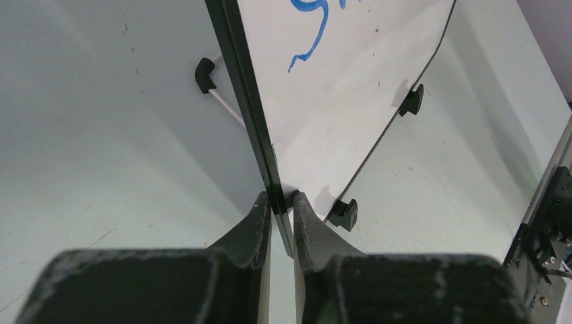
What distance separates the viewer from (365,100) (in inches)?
7.50

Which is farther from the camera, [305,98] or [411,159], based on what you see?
[411,159]

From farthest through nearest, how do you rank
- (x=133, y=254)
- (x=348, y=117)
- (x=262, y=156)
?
(x=348, y=117), (x=262, y=156), (x=133, y=254)

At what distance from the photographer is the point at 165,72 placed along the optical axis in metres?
0.205

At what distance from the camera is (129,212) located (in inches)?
7.13

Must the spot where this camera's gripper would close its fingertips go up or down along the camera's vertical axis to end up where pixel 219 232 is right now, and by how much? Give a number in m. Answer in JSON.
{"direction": "down", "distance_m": 0.031}

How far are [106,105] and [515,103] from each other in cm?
55.9

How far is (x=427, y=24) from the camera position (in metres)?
0.239

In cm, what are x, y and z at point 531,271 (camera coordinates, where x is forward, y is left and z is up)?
(38.7, -32.7, -14.7)

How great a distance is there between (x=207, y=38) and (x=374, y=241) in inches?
9.00

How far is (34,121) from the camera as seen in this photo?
16.5 cm

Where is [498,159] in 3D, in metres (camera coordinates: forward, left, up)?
(0.408, -0.299, 0.004)

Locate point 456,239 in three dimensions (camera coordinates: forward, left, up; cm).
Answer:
(33.3, -19.5, -9.0)

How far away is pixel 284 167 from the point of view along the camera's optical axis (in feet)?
0.443

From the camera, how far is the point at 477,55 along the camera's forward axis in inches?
16.83

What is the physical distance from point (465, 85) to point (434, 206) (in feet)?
0.623

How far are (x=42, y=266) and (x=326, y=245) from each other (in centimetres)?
16.8

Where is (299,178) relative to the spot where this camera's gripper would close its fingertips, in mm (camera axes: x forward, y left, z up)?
(4, -7, 10)

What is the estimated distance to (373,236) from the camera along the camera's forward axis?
10.77 inches

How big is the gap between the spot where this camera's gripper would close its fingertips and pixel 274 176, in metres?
0.025

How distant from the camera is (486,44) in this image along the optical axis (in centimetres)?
44.8

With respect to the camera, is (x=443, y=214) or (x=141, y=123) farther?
(x=443, y=214)

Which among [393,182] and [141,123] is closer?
[141,123]

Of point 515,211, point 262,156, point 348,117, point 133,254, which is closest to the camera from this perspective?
point 133,254

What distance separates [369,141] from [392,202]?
8.2 centimetres

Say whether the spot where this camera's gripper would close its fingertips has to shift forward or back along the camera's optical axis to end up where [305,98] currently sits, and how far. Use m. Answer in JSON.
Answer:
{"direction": "back", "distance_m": 0.026}

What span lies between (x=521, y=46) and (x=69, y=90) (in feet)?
2.176
